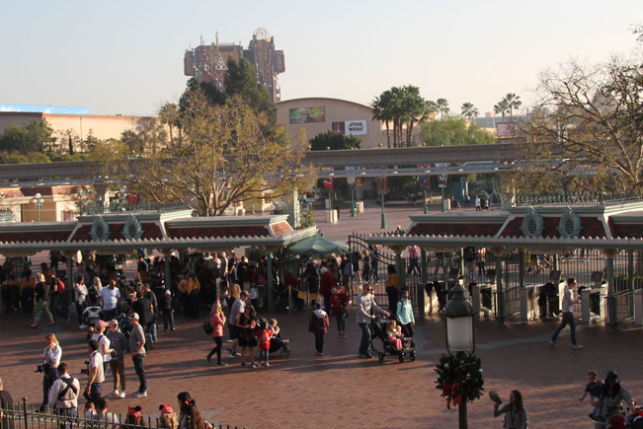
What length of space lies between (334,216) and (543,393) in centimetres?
3930

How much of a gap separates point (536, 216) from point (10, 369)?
488 inches

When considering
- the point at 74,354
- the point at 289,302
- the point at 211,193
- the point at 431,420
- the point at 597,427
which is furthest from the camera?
the point at 211,193

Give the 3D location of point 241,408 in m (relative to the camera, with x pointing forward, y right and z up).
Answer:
(14.67, -1.35, -3.29)

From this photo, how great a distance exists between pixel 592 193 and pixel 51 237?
16.3m

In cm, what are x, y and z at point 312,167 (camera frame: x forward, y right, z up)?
(4386, -45, 244)

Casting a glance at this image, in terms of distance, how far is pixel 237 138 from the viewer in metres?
39.7

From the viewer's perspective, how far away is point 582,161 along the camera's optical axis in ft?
104

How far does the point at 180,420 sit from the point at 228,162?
29.6 m

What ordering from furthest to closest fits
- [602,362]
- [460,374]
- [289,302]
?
1. [289,302]
2. [602,362]
3. [460,374]

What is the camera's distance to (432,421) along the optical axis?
524 inches

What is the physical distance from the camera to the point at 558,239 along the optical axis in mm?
20309

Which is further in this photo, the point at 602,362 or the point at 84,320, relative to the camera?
the point at 84,320

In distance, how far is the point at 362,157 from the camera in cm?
7272

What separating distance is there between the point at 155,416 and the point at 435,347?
6.87 metres

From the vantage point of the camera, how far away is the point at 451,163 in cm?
7112

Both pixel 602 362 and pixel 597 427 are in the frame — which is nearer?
pixel 597 427

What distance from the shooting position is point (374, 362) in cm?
1750

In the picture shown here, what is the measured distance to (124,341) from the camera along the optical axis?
52.0 ft

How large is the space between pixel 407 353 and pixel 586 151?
17.0 m

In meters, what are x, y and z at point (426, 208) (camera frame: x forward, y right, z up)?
(50.90, 6.26, 0.36)

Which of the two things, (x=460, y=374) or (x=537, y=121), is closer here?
(x=460, y=374)

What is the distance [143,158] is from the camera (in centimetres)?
4102
